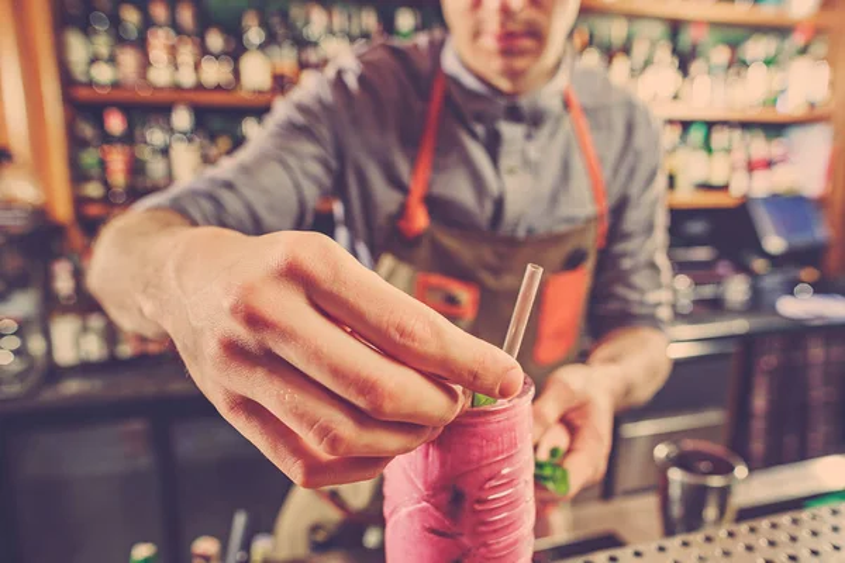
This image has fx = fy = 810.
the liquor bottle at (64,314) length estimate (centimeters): 23
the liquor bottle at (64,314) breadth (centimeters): 6
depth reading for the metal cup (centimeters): 80
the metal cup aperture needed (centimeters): 7
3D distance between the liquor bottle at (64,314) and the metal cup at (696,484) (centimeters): 143
